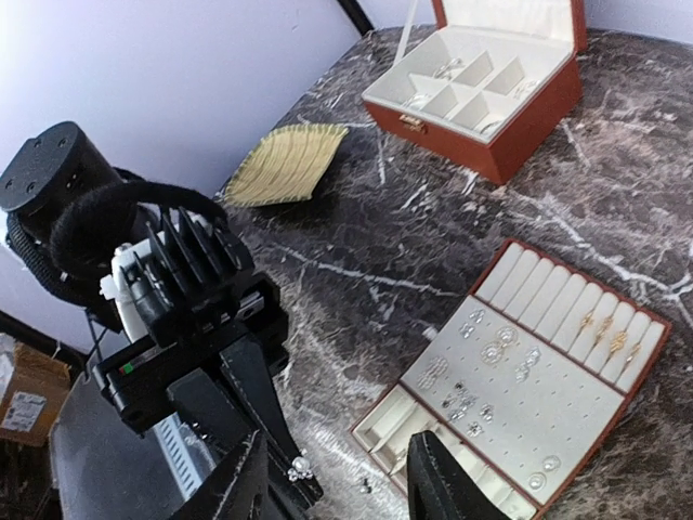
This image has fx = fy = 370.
Forward gap along the approach axis between gripper tips and the tray at pixel <585, 406>? Answer in mm. Answer: 73 mm
Is the red-brown box at pixel <531, 124> still farther away than 600 mm along the line the tool tip is pointing? Answer yes or no. Answer: No
In the wrist-mounted camera's picture, how far above or below the tool's aim does the red-brown box at pixel <531, 124> appear? Answer in mm. Answer: Up 73 mm
From the wrist camera view, is the tray at pixel <585, 406> on the gripper's left side? Answer yes or no. Answer: No
Does the end effector have to travel left to line up with the red-brown box at pixel <531, 124>? Answer yes or no. Answer: No
